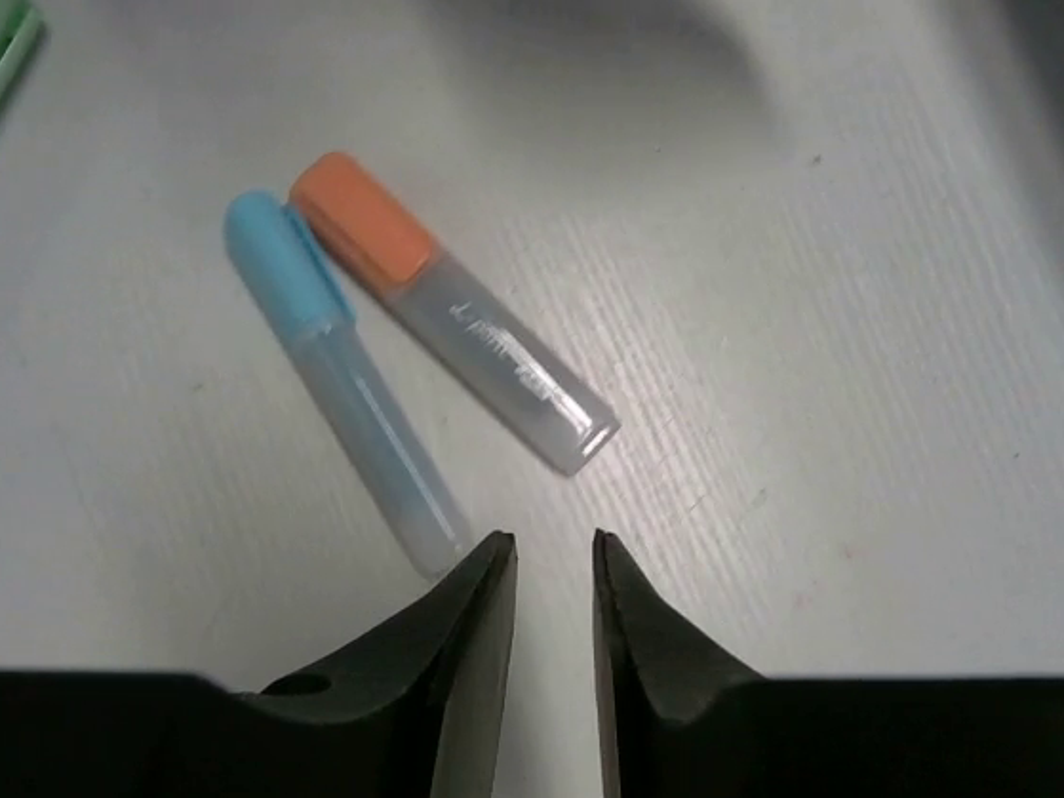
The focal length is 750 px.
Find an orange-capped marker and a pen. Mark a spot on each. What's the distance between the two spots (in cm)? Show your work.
Orange-capped marker: pixel (452, 313), depth ≈ 21.3 cm
Pen: pixel (273, 248), depth ≈ 20.3 cm
Offset across the image ≈ 5.0 cm
Depth offset = 21.3 - 20.3 = 1.0 cm
Total distance = √(offset across the image² + depth offset²) = √(5.0² + 1.0²) = 5.1 cm
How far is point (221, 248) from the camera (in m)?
0.22
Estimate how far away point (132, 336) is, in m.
0.22
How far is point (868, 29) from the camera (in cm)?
25.0
